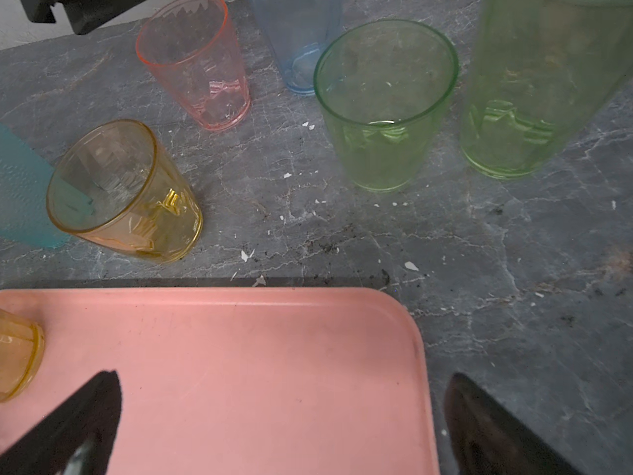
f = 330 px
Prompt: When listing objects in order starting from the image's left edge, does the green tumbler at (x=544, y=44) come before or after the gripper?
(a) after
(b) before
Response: a

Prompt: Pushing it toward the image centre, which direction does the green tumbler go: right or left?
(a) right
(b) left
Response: b

